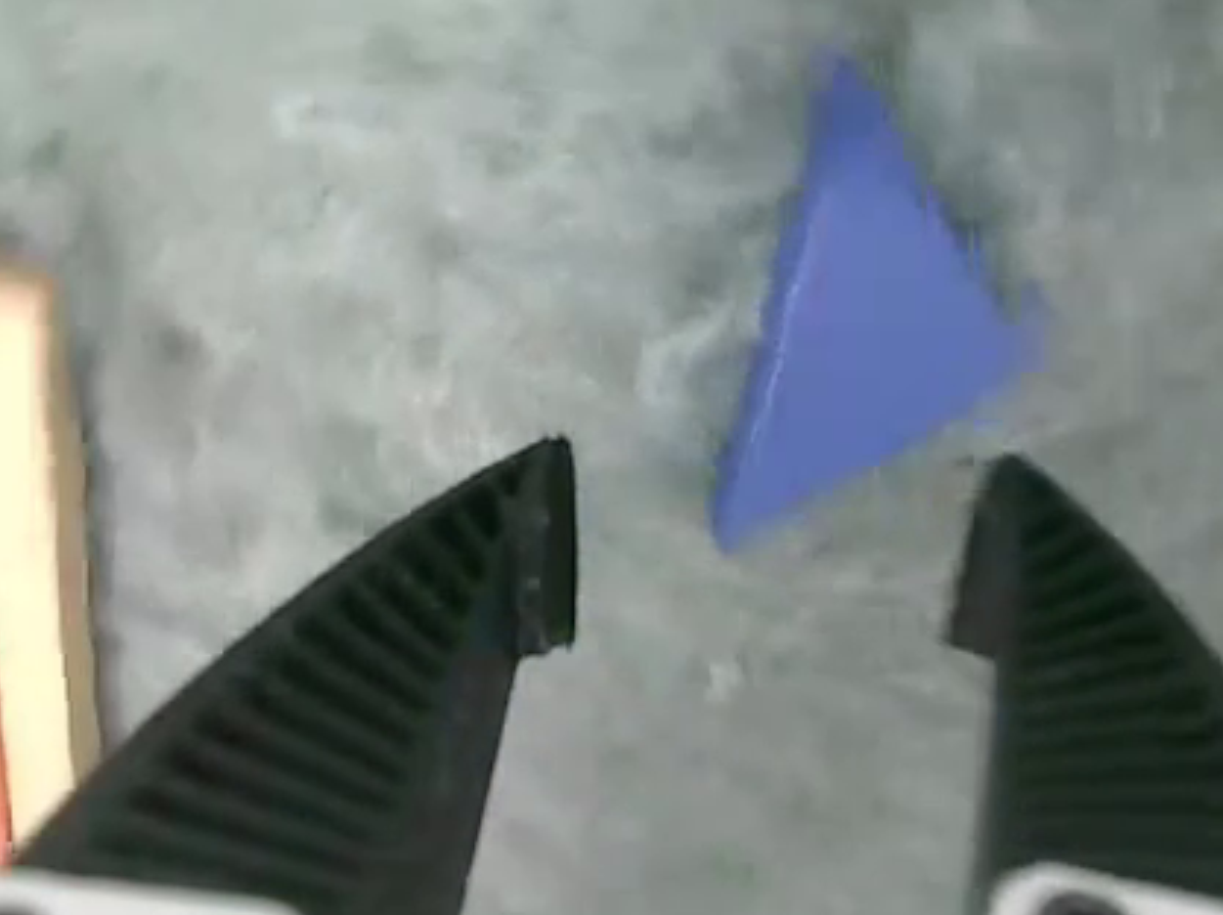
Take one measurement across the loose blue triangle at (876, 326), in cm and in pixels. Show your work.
True size ≈ 3.4 cm
Edge pixels: (769, 299), (1022, 364)
Size in pixels = sqrt((1022 - 769)^2 + (364 - 299)^2) = 261 px
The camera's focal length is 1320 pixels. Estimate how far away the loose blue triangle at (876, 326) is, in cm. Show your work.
Depth = focal length * true size / size in pixels = 1320 * 3.4 / 261 = 17.2 cm
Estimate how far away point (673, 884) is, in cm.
20.1
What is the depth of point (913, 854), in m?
0.198
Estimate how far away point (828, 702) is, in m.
0.189
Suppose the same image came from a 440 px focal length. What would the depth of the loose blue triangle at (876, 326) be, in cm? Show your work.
Depth = focal length * true size / size in pixels = 440 * 3.4 / 261 = 5.7 cm
